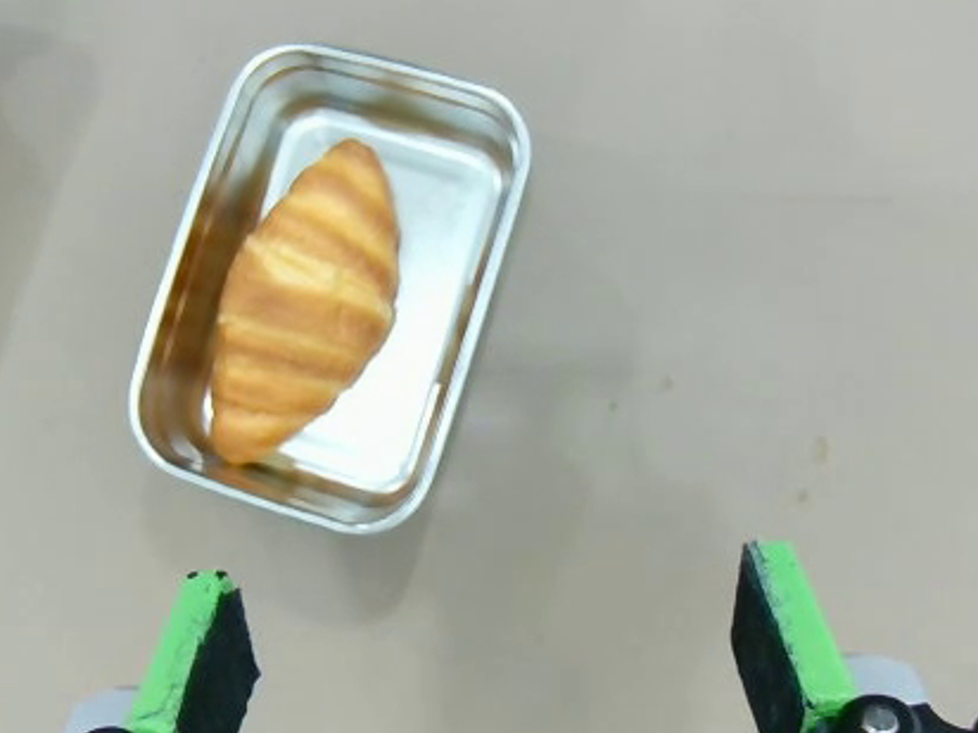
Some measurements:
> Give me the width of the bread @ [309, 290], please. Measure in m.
0.070 metres
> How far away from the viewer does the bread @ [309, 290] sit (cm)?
33.6 centimetres
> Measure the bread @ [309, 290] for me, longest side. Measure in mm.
118 millimetres
